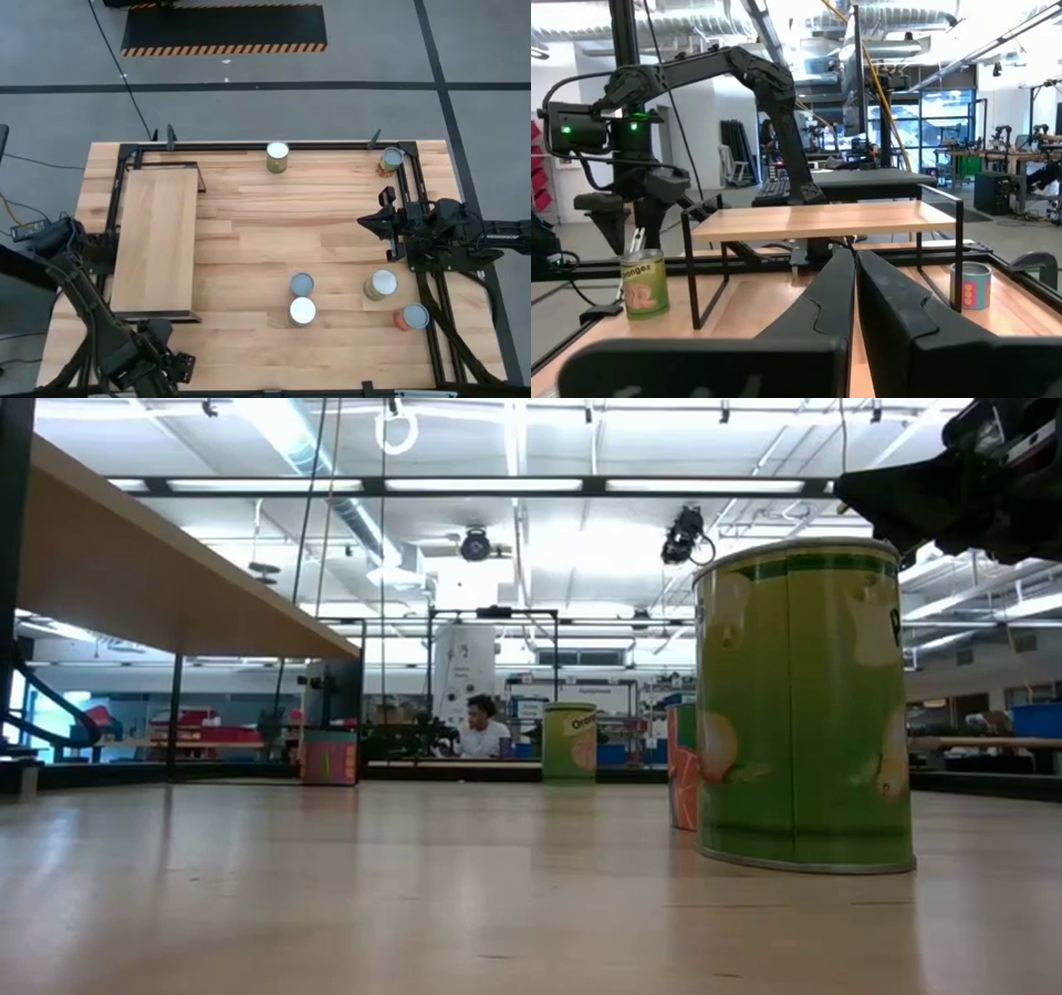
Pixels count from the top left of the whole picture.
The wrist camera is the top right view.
Q1. How far is the can @ (x=644, y=281) from where the picture was taken in centimetres? A rough figure will do.
A1. 57 centimeters

Q2. Give me the longest visible dimension of the can @ (x=644, y=281). I need it in centimetres. A rough figure will do.
A2. 11 centimeters

